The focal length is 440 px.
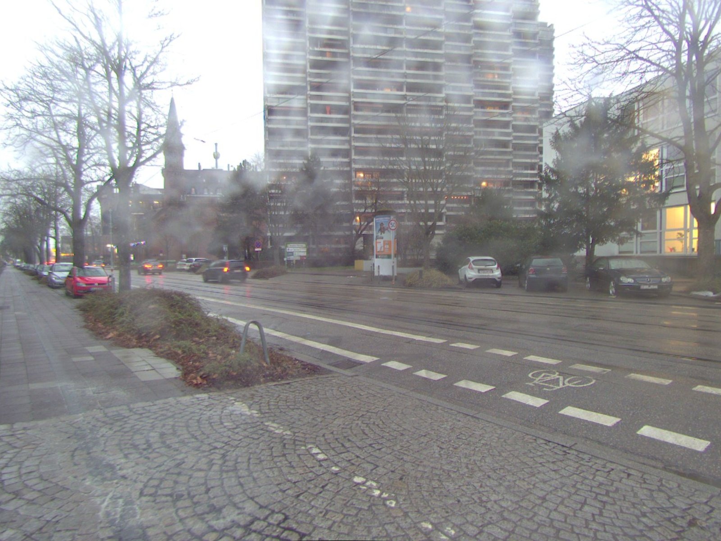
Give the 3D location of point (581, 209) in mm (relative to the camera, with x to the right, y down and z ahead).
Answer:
(11478, -3056, 23704)

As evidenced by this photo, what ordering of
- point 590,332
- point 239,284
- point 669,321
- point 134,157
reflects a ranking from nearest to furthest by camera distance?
point 590,332 < point 669,321 < point 134,157 < point 239,284

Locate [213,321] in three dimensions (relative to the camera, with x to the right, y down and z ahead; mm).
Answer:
(-3365, 1113, 9991)

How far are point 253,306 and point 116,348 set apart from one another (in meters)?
6.01

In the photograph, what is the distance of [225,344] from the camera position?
7758mm

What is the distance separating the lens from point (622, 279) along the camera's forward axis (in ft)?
51.9

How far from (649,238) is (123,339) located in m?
31.5

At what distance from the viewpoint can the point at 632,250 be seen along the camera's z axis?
3049cm

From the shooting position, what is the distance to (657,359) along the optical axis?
646 cm

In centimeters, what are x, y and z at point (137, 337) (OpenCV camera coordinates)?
(-415, 119, 804)

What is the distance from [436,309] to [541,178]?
15.4 meters

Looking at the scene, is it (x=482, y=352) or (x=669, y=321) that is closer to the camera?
(x=482, y=352)

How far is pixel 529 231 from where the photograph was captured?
29452mm

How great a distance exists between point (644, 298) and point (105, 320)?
1575 cm

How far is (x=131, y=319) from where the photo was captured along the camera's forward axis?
8961 mm

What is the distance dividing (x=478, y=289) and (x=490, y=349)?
12.6m

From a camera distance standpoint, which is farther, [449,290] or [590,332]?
[449,290]

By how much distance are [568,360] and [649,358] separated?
115 cm

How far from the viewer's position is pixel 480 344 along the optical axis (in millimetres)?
7729

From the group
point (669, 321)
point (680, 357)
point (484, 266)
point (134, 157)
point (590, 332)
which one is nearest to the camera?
point (680, 357)

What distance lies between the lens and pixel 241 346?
7.55 metres

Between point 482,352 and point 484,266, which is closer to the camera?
point 482,352

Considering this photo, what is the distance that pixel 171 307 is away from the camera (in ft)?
31.3
